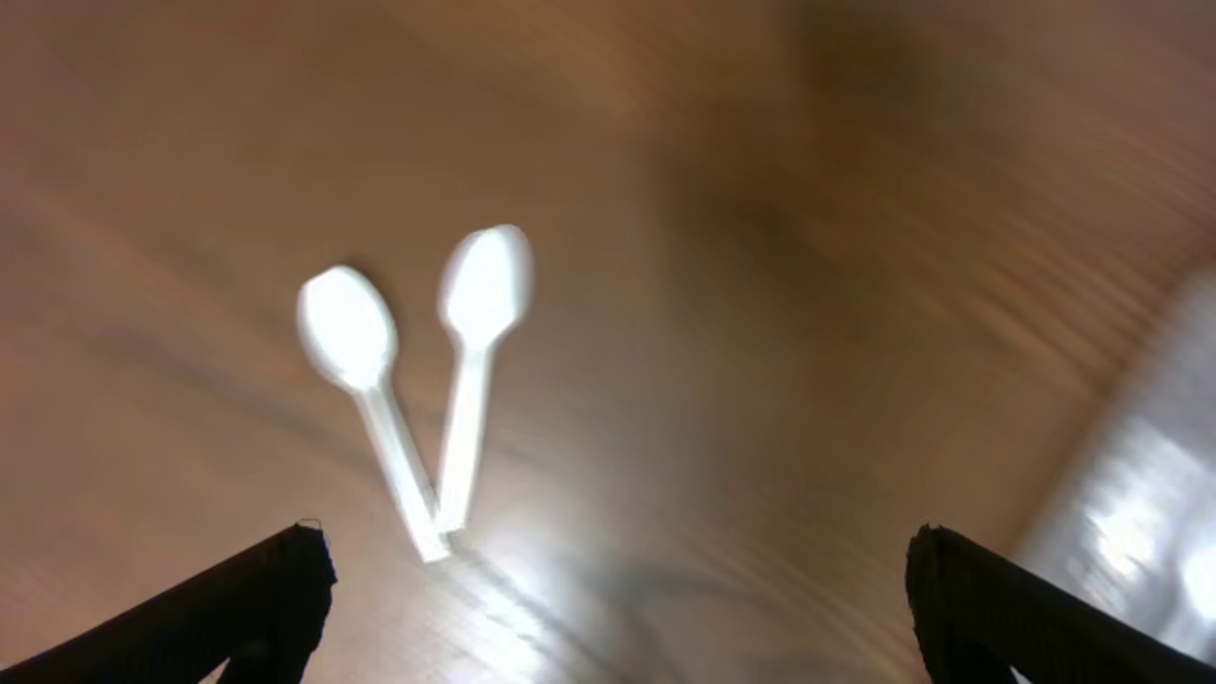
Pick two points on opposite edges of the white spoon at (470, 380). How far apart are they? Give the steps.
Physical size ≈ 17.3 cm
Opposite edges: (446, 531), (496, 227)
Size in pixels = √((496 − 446)² + (531 − 227)²) = 308 px
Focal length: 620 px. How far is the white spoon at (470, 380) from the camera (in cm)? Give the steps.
Distance from the camera = focal length × physical size ÷ size in pixels = 620 × 17.3 ÷ 308 = 34.8 cm
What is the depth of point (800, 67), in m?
0.34
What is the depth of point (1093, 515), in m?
0.33
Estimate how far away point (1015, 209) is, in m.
0.34
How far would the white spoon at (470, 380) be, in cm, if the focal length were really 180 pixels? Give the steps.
Distance from the camera = focal length × physical size ÷ size in pixels = 180 × 17.3 ÷ 308 = 10.1 cm
